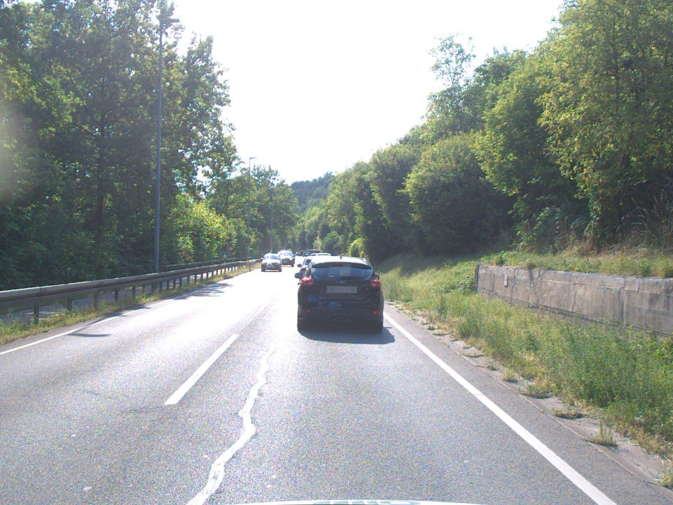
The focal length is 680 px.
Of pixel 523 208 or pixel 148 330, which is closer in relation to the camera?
pixel 148 330

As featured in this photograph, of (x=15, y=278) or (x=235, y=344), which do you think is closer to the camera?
(x=235, y=344)

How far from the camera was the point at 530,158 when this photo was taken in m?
23.3

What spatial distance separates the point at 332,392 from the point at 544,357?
3.14 metres

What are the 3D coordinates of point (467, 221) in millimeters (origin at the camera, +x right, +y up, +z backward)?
(6534, 1445, -33894)

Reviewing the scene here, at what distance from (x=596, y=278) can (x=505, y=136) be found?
44.8ft

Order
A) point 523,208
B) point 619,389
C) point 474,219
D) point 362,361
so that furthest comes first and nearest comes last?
point 474,219
point 523,208
point 362,361
point 619,389

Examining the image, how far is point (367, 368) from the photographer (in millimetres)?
9218

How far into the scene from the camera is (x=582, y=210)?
20.0 meters

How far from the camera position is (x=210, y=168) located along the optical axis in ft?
141

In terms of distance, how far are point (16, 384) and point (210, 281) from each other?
27.7m

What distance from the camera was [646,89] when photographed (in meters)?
14.5

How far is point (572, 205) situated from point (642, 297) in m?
10.4

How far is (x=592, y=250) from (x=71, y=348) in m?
12.7

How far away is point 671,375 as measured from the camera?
7.53 meters

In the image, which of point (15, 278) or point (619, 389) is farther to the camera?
point (15, 278)

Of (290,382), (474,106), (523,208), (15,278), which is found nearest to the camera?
(290,382)

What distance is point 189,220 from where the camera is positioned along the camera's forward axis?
48.7 m

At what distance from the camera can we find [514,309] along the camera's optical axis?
50.9ft

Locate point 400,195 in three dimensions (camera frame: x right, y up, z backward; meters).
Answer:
(3.58, 3.03, -38.17)

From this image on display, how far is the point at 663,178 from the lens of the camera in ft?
46.5

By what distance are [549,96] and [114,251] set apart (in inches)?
850

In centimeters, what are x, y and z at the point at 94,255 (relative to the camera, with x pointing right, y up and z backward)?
(-1067, -12, -2985)
